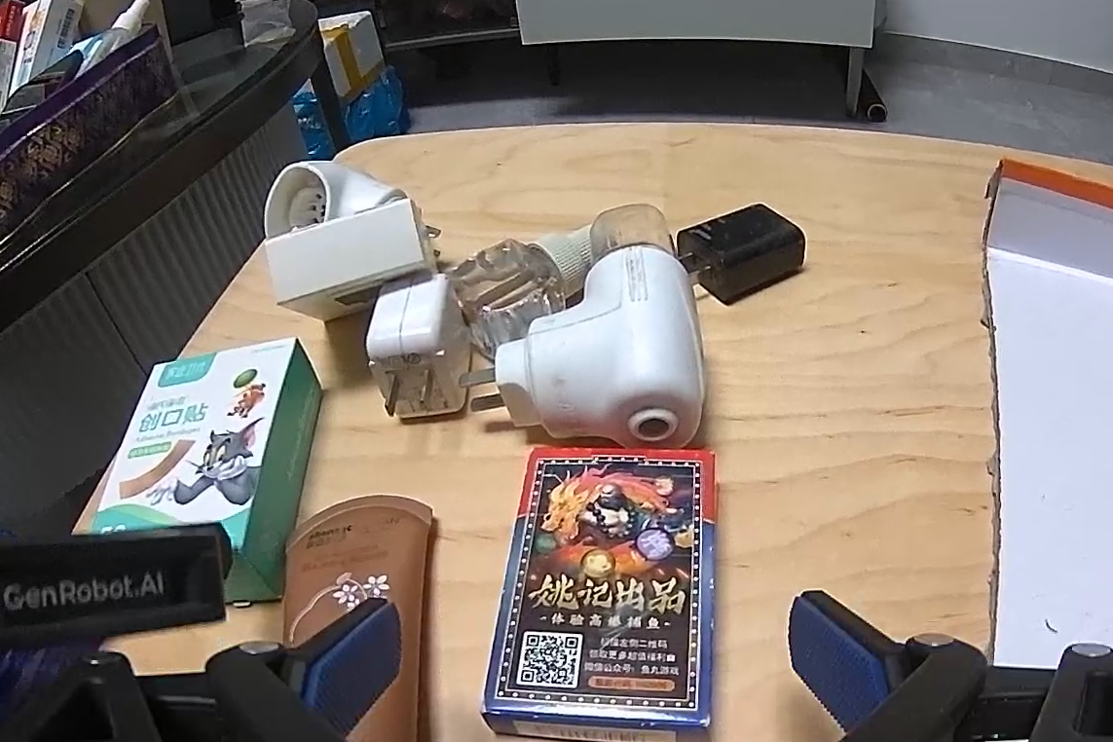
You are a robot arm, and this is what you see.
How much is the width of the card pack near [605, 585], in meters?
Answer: Approximately 0.058 meters
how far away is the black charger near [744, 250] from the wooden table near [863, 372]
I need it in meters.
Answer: Approximately 0.072 meters
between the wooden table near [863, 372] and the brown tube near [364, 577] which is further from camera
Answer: The wooden table
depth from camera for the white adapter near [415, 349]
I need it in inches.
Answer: Approximately 9.6 inches
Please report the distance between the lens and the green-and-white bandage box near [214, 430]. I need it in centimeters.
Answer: Approximately 23.4 centimeters
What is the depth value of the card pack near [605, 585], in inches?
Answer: Approximately 7.8 inches
